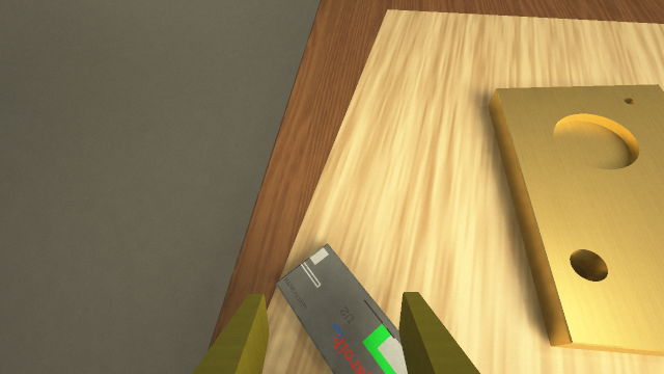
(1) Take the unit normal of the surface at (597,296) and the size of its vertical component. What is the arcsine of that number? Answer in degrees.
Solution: 90
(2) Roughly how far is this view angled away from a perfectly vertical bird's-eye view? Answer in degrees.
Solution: 33
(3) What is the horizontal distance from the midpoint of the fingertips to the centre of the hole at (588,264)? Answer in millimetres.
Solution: 93
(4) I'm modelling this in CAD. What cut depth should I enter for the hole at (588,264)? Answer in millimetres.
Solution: 12
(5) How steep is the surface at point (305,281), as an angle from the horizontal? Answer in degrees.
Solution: 0
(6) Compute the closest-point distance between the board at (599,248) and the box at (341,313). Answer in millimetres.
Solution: 46
